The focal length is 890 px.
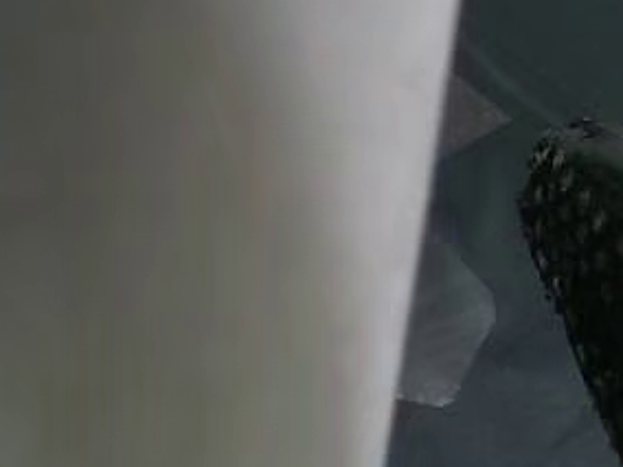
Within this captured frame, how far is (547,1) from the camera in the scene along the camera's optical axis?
0.33 metres

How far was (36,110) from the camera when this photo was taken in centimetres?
6.6

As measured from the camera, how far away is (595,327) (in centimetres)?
8.7

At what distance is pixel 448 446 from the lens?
227 mm

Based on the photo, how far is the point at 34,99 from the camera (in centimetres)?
6.6

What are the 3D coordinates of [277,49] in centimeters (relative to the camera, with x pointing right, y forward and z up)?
(-0.3, 8.2, 1.7)

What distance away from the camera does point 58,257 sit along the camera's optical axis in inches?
2.80

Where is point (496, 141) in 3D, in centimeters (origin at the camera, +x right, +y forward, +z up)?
(5.8, 29.0, 3.0)

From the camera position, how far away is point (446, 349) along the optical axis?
242 millimetres

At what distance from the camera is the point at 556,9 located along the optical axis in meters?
0.33

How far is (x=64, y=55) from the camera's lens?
0.215ft

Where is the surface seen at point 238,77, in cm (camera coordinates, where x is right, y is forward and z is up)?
(-0.7, 7.9, 1.4)
